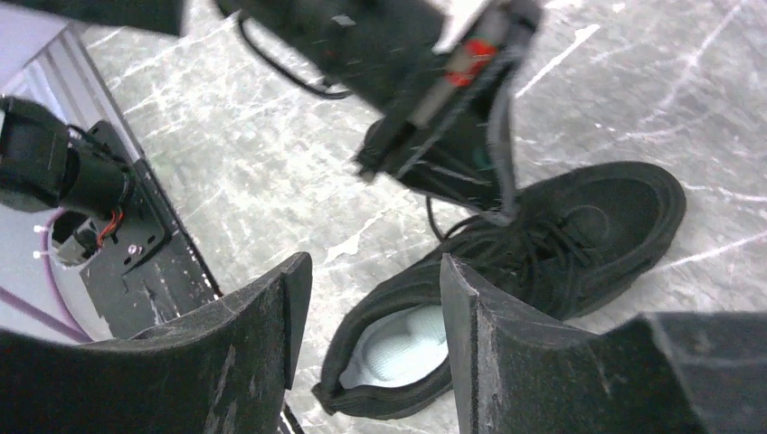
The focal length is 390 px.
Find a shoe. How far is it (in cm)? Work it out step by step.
Location: (592, 231)
Endpoints: (324, 363), (663, 169)
Span in the image = √((663 - 324)² + (363 - 169)²) = 391 px
Physical span ≈ 25.0 cm
Depth = focal length · physical span / span in the image = 390 · 25.0 / 391 = 24.9 cm
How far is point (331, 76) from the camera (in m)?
0.183
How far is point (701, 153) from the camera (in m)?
0.306
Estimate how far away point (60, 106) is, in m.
0.517
